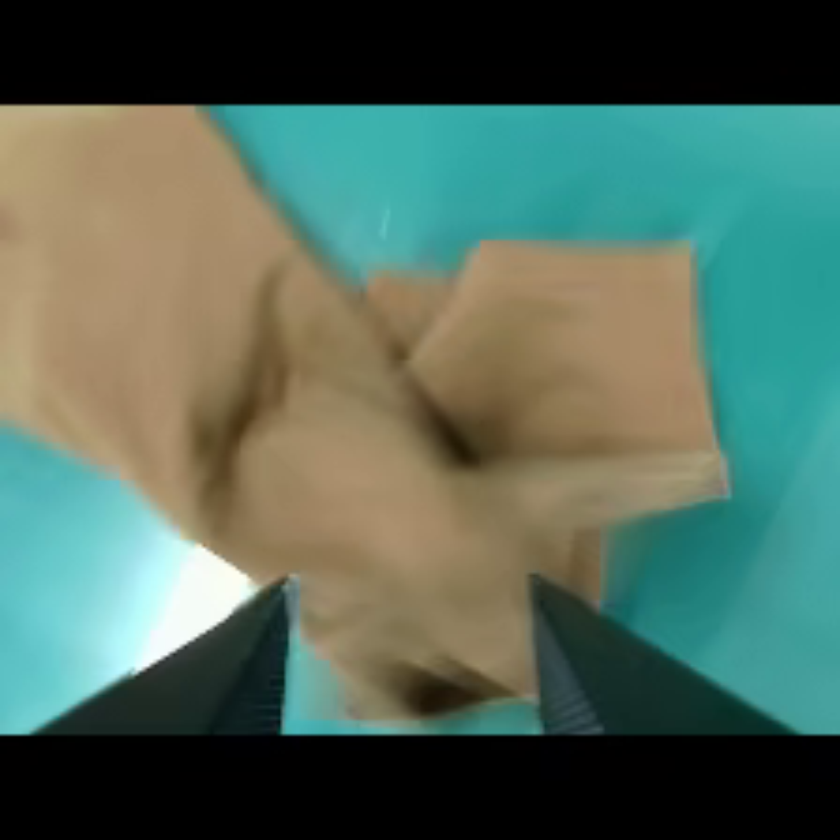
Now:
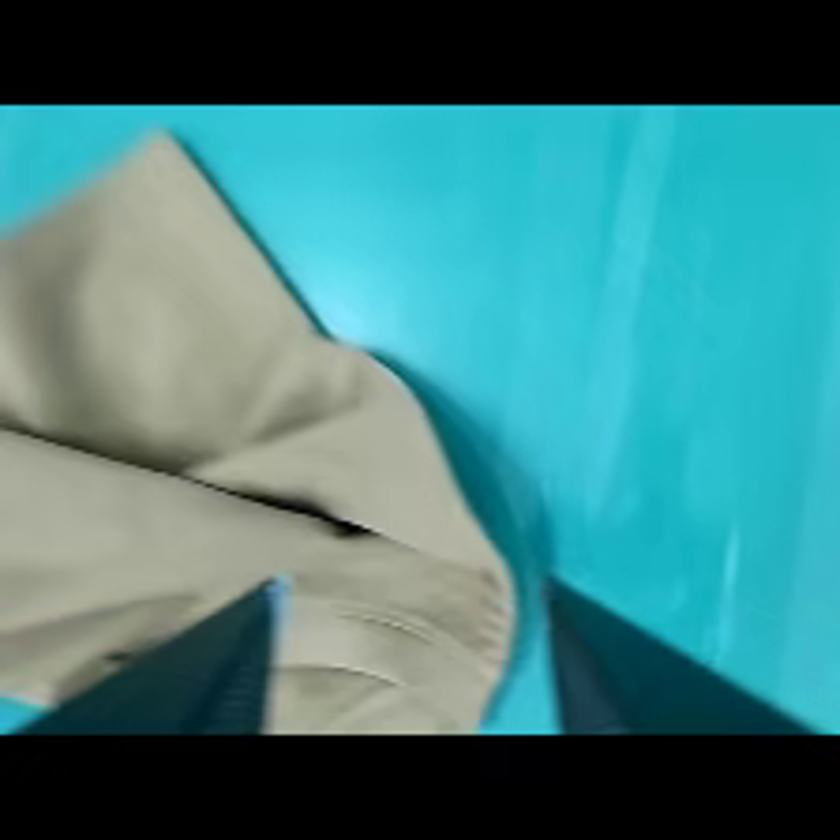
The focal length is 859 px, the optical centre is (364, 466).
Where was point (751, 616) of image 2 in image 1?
out of view
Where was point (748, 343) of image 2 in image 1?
out of view
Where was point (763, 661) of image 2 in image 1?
out of view
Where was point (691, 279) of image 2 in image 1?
out of view
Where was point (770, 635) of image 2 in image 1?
out of view
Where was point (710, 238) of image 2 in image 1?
out of view
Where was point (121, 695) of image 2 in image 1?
on the gripper
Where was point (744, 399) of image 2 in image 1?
out of view
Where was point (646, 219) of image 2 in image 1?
out of view
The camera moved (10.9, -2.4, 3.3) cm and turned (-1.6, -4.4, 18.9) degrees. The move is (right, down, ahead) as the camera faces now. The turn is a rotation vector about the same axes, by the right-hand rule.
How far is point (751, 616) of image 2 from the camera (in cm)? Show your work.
In image 1: out of view, so can't triangulate
Depth by eye ~ 30.4 cm
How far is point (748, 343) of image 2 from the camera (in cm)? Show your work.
In image 1: out of view, so can't triangulate
Depth by eye ~ 30.5 cm
